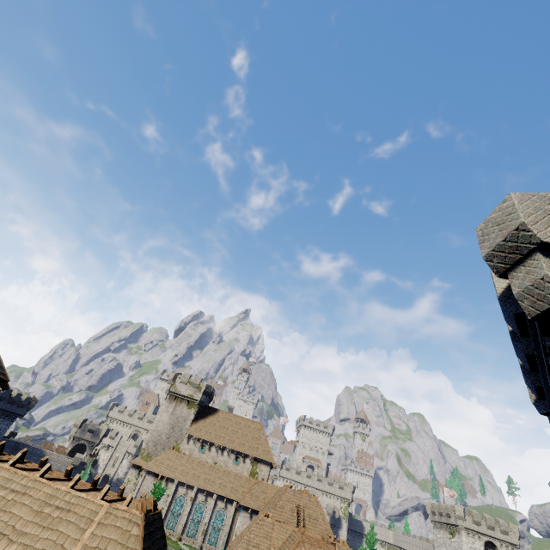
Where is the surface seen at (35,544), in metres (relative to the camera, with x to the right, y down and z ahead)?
(-7.80, 8.78, 8.96)

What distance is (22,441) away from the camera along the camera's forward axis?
52.8m

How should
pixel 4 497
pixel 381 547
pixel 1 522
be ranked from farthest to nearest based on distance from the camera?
pixel 381 547 > pixel 4 497 > pixel 1 522

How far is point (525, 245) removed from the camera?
6379mm

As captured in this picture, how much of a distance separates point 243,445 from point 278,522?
62.3ft

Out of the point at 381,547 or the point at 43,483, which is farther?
the point at 381,547

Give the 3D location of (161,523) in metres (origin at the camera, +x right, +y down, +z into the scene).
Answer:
(-5.11, 11.26, 12.45)

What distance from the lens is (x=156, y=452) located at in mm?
44500

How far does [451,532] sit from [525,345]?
69434 mm

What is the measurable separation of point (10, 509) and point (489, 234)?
58.4ft

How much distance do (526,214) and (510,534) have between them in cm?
7667

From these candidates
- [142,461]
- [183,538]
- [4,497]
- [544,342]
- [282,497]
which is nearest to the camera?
[544,342]

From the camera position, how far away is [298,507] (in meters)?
31.0

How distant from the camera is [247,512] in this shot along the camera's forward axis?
1448 inches

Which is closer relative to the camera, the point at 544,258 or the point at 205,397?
the point at 544,258

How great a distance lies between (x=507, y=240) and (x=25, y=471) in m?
19.3

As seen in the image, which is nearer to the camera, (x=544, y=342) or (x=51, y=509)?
(x=544, y=342)

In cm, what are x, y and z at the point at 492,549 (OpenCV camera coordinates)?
(4023, 5070, 5078)

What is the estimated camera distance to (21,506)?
9.74m

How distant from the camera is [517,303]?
8.00 meters

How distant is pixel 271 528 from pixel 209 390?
27.5m

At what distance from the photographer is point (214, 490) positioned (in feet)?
131

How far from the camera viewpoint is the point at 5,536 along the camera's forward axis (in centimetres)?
898
